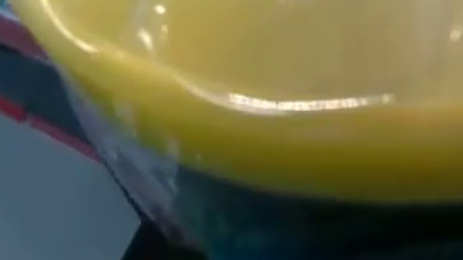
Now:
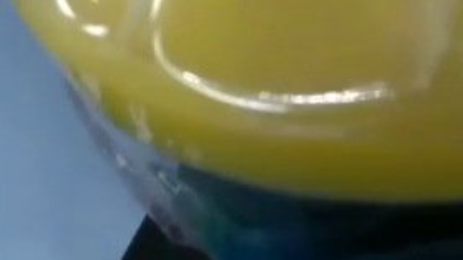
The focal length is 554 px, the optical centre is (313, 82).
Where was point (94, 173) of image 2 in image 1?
out of view
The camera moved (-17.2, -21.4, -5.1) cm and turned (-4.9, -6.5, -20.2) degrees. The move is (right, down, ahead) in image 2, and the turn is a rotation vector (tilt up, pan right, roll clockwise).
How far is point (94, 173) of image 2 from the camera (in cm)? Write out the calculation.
Same point in image 1: out of view, so can't triangulate
Estimated depth ≈ 129.7 cm
